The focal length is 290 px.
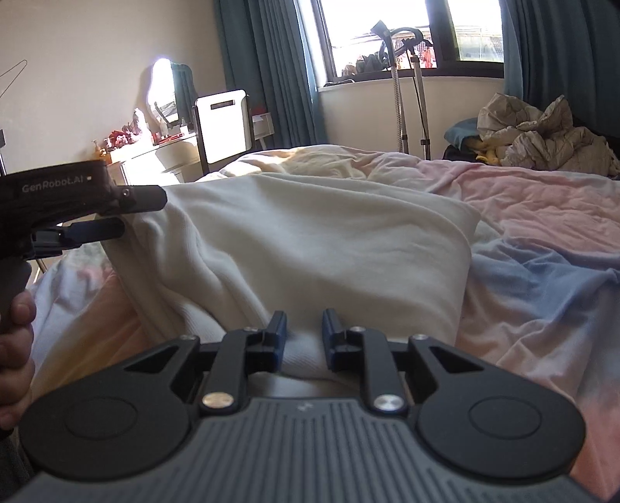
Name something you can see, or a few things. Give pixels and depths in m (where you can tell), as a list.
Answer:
- cream sweatshirt [310, 248]
- pastel bed cover [543, 217]: 0.307 m

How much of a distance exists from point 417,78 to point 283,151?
2.893ft

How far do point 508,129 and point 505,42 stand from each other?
580 millimetres

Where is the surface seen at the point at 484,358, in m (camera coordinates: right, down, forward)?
(0.128, 0.077, 0.165)

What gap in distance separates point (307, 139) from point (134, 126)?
1070 mm

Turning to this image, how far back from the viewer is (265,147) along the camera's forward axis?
184.4 cm

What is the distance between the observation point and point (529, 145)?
80.0 centimetres

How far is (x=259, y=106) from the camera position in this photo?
183.2cm

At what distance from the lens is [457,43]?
1206 millimetres

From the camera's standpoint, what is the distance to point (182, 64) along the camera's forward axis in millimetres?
1449

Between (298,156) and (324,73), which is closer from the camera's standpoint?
(298,156)

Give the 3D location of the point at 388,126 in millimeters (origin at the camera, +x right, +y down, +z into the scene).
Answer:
(508, -734, 1559)

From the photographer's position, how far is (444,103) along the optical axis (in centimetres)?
133.7

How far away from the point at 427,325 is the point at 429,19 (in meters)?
1.87

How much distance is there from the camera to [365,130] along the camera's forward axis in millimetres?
1653

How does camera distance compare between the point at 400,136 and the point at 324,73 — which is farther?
the point at 324,73

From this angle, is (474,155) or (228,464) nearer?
(228,464)

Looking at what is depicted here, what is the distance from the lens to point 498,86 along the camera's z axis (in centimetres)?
111.8
